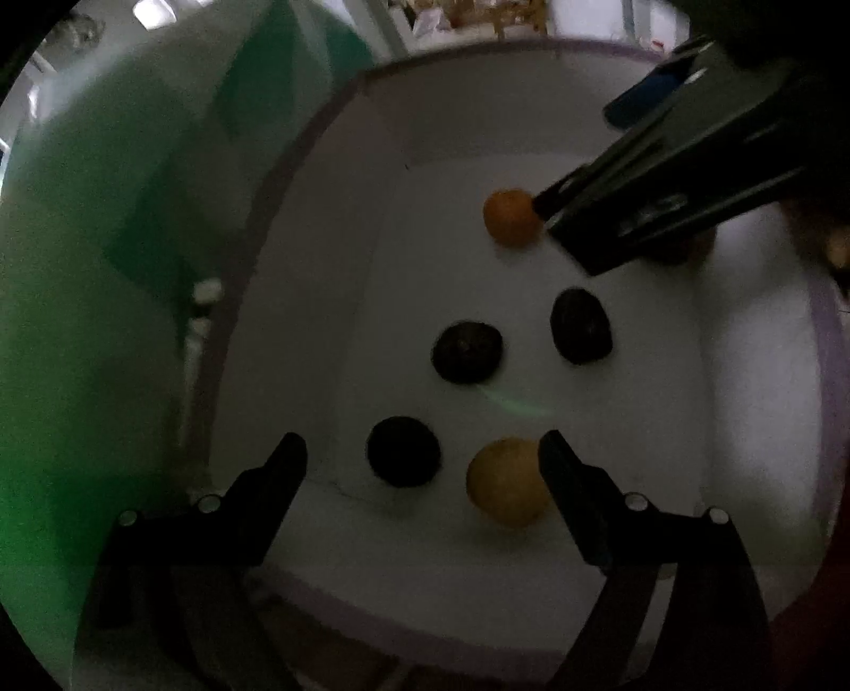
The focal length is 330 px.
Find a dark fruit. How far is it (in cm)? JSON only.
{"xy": [403, 452], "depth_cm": 17.5}
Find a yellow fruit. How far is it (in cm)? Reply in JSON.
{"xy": [505, 481], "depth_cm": 13.8}
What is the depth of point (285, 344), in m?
0.17
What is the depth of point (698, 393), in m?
0.15
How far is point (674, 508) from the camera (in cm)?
12.8
